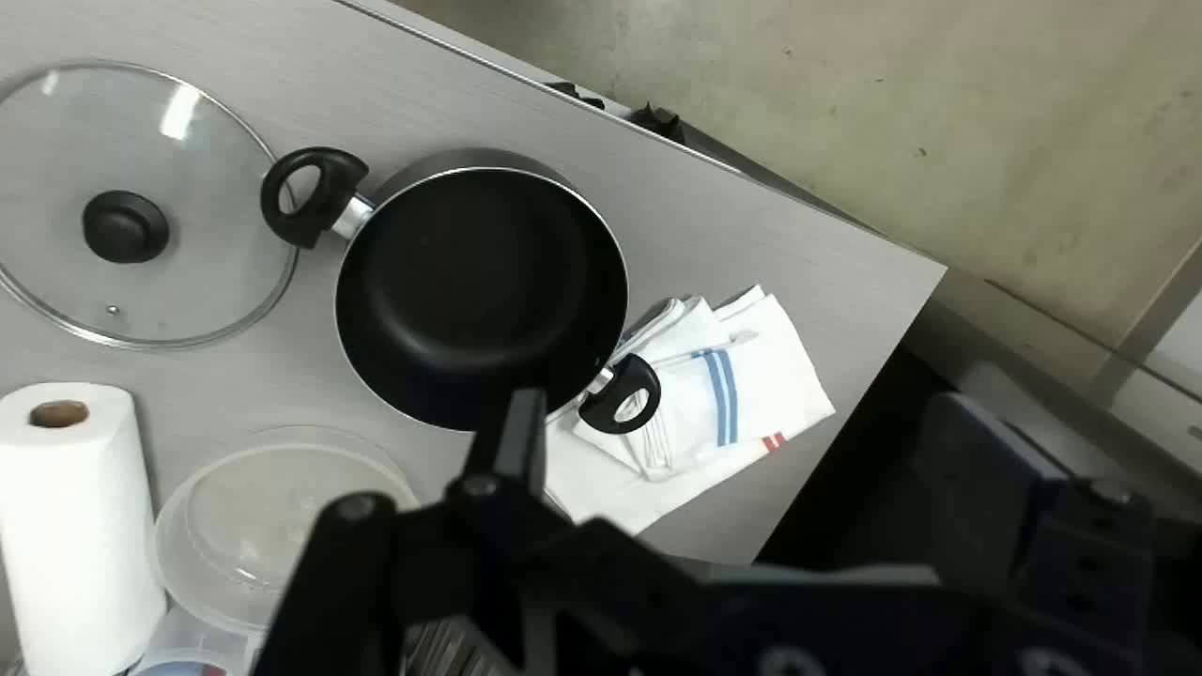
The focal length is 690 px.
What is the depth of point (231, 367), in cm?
65.3
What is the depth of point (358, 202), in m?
0.524
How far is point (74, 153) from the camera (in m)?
0.546
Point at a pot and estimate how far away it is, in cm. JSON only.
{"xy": [479, 282], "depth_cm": 65.3}
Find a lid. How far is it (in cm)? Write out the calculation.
Pixel: (202, 250)
Edges: (149, 69), (149, 347)
Size in the image = 347 - 69 = 278 px
Actual size ≈ 24.2 cm
Depth = focal length * actual size / size in the image = 690 * 24.2 / 278 = 60.1 cm
